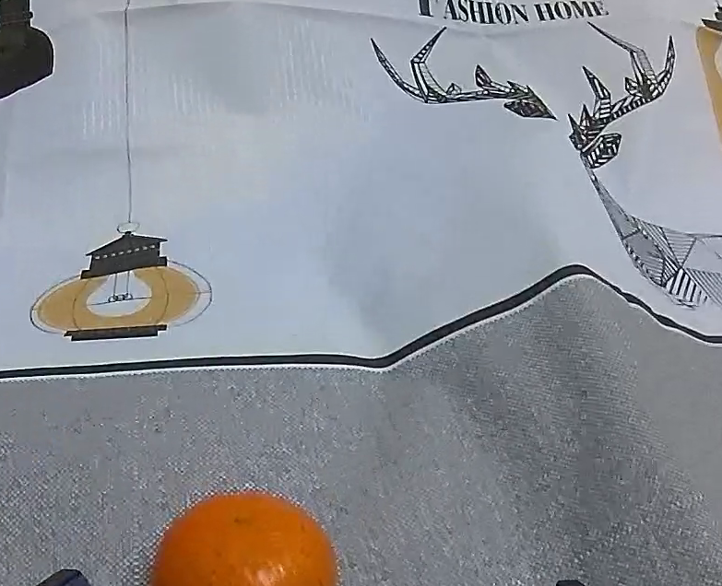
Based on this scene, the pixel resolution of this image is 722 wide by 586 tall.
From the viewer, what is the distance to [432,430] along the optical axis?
18.8cm

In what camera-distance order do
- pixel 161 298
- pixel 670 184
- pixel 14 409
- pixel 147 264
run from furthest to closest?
1. pixel 670 184
2. pixel 147 264
3. pixel 161 298
4. pixel 14 409

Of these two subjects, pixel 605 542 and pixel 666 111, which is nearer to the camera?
pixel 605 542

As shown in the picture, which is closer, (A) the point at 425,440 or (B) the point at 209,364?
(A) the point at 425,440

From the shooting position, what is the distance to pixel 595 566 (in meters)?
0.14

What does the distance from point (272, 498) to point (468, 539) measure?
0.05m

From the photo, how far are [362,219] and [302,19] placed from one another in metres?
0.14

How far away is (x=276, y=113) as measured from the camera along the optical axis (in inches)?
13.52

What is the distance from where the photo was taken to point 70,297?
0.24m

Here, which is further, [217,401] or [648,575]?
[217,401]

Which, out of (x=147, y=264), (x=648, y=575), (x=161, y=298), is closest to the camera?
(x=648, y=575)

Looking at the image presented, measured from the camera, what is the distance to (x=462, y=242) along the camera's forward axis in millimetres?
254

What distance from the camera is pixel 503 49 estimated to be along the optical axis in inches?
15.34

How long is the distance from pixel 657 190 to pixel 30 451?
321mm

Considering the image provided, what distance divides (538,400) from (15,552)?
0.470 ft

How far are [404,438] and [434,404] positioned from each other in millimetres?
17

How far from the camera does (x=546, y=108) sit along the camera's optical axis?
0.34 meters

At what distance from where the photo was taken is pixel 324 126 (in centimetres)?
34.4

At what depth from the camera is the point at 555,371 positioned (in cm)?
19.2

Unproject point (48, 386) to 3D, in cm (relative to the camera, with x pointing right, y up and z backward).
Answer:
(-9.5, -2.6, -19.5)

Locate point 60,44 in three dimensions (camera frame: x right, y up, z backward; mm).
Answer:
(-152, 136, -322)

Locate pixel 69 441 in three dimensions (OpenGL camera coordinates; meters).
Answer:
(-0.080, -0.039, -0.174)

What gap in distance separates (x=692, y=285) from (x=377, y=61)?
0.20 meters
